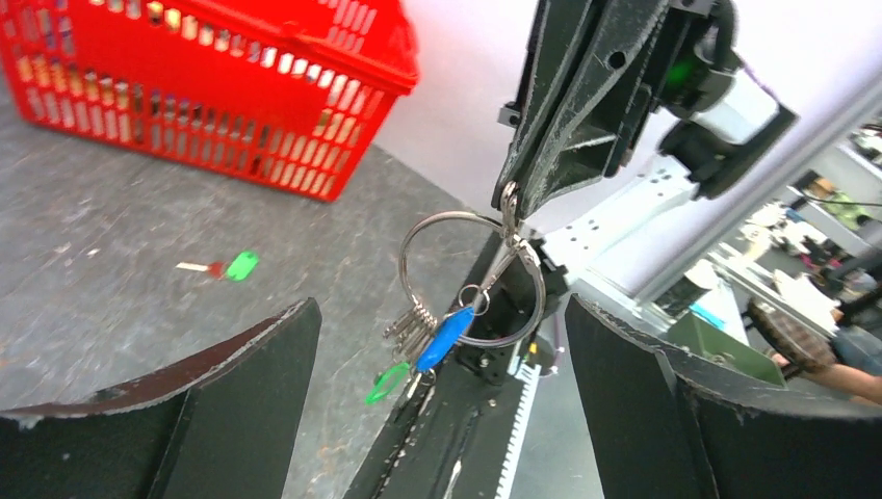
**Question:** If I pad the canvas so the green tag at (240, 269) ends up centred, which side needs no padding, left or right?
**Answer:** right

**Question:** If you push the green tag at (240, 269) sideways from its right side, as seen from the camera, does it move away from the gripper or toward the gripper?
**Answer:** away from the gripper

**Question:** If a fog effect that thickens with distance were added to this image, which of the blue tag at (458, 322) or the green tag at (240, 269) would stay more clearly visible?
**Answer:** the blue tag

